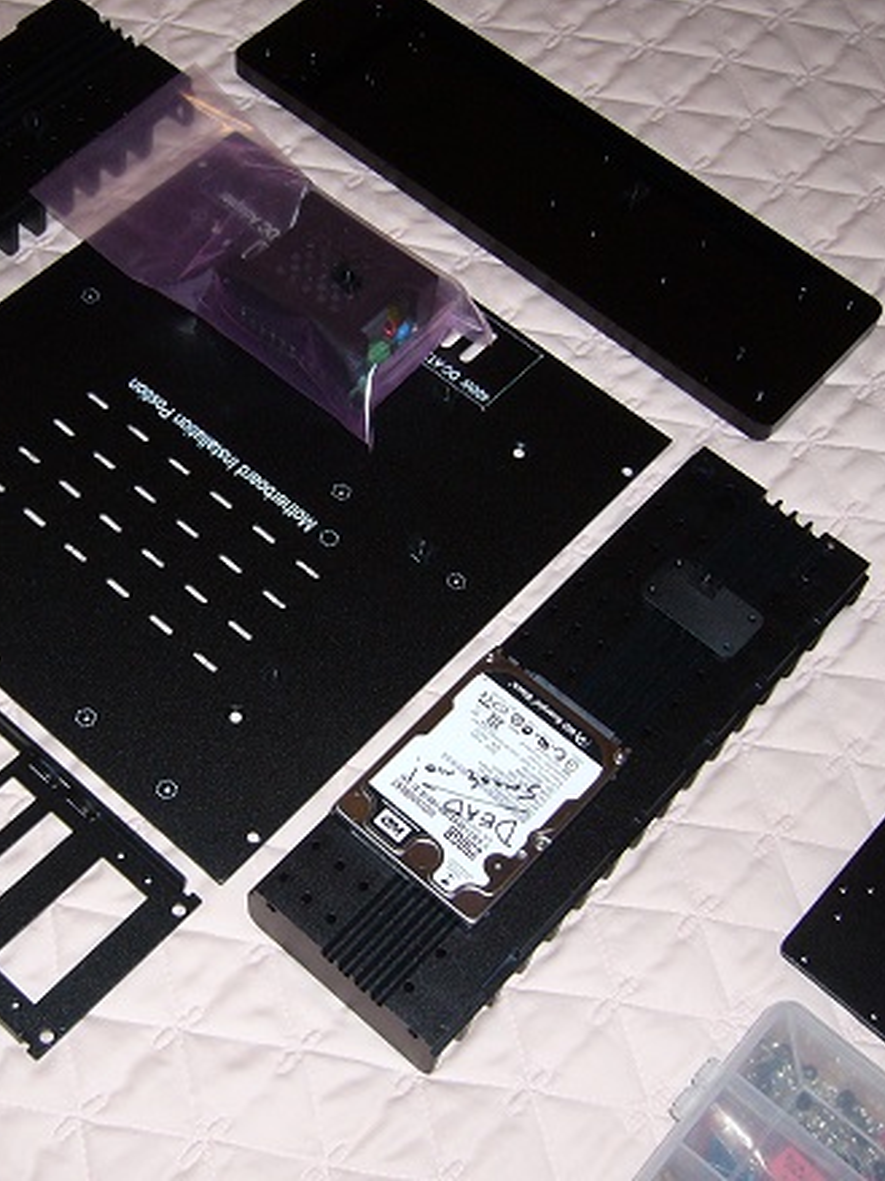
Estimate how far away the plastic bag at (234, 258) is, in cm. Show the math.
Endpoints: (108, 129), (412, 372)
True size ≈ 18.5 cm
Size in the image = √((412 − 108)² + (372 − 129)²) = 389 px
Focal length ≈ 1740 px
Depth = focal length × true size / size in the image = 1740 × 18.5 / 389 = 82.8 cm
